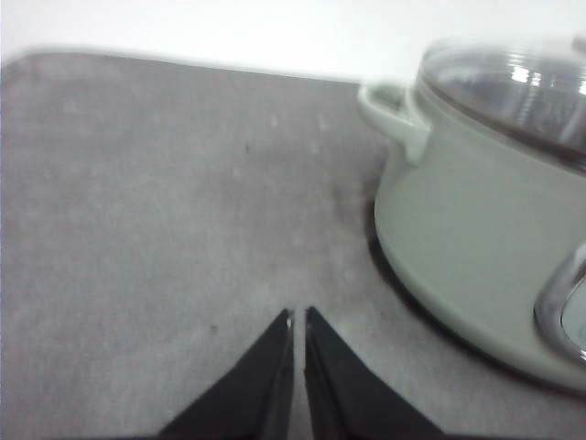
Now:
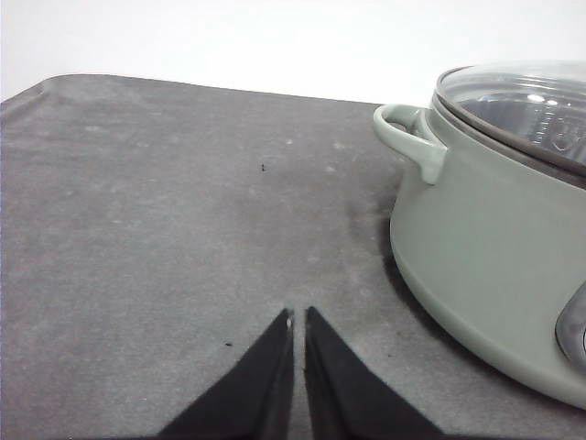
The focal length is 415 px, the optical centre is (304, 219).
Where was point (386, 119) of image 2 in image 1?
[371, 99]
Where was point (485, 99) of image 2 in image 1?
[470, 79]
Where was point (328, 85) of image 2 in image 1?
[313, 63]
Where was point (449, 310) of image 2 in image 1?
[431, 290]
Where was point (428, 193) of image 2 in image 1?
[412, 175]
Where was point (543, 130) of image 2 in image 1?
[526, 111]
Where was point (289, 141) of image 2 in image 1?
[274, 121]
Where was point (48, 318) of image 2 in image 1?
[29, 304]
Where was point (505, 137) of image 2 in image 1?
[488, 119]
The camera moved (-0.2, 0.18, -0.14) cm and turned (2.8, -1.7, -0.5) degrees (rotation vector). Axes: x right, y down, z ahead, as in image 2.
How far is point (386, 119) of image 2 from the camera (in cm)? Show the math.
Match in image 1: (371, 99)
Lens distortion: small
Corrected for the turn = (371, 99) rotated by (-2.8, 1.7, 0.5) degrees = (384, 121)
Parallax in x = 384 - 386 = -2 px, too small to triangulate
Estimated depth ~ 29.1 cm
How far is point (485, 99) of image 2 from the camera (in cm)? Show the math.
Match in image 1: (470, 79)
Lens distortion: small
Corrected for the turn = (470, 79) rotated by (-2.8, 1.7, 0.5) degrees = (483, 101)
Parallax in x = 483 - 485 = -2 px, too small to triangulate
Estimated depth ~ 32.9 cm
